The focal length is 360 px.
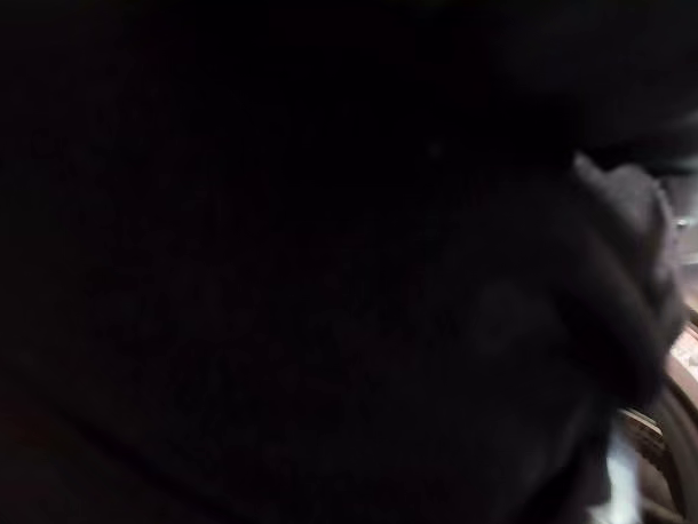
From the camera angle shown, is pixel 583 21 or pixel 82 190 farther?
pixel 82 190

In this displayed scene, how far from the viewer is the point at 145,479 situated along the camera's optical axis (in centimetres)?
5.8

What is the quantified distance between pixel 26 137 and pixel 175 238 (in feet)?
0.111

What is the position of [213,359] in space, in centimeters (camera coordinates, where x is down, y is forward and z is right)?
(1.9, 6.7, -2.6)

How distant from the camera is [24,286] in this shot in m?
0.067

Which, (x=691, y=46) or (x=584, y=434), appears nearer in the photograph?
(x=691, y=46)

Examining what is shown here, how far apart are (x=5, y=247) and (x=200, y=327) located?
1.54 inches

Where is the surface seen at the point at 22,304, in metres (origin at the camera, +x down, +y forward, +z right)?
(0.008, 0.066, -0.061)

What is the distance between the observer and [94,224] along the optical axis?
70 millimetres

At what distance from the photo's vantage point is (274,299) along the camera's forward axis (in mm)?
68

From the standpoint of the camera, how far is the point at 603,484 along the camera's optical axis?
0.252 feet

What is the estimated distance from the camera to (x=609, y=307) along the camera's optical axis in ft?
0.220

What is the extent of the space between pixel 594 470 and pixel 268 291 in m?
0.081

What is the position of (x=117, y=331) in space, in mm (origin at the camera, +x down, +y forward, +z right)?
(13, 68, -44)

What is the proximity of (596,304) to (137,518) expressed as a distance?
0.089 metres

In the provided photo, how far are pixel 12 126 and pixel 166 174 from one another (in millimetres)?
30

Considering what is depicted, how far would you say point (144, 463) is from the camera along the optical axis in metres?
0.059

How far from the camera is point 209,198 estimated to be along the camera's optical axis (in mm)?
70

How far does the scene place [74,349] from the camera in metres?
0.067
